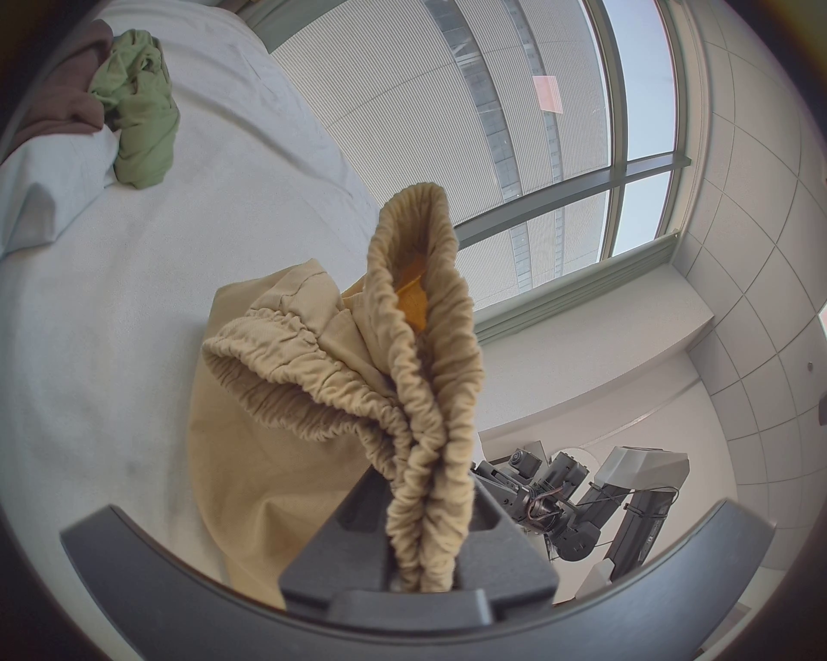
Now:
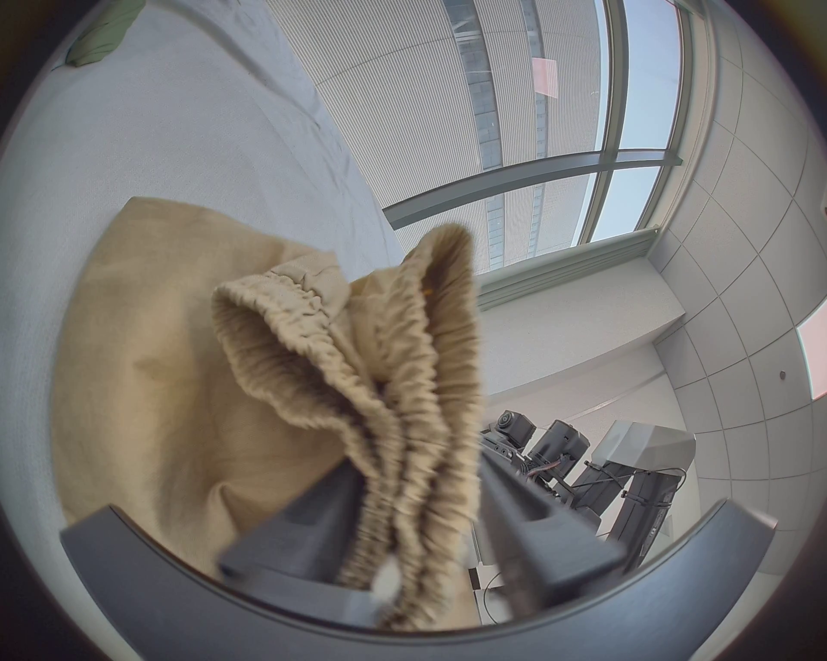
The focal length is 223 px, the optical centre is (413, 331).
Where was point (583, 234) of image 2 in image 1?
[605, 248]
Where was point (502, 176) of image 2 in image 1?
[523, 204]
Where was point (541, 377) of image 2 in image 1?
[575, 395]
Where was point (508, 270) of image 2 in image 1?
[536, 293]
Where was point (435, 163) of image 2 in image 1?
[458, 200]
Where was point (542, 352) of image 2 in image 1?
[575, 371]
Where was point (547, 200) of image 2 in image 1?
[568, 221]
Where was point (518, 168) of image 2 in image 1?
[538, 194]
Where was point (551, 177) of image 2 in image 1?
[569, 200]
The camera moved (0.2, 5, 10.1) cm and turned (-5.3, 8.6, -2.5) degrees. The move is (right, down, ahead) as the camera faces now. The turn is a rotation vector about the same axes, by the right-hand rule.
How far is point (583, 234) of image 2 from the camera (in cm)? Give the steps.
Same point in image 1: (605, 248)
Lens distortion: too large to triangulate
Depth by eye ≈ 164.5 cm
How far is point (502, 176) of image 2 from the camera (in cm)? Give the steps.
Same point in image 1: (523, 204)
Lens distortion: too large to triangulate
Depth by eye ≈ 112.1 cm
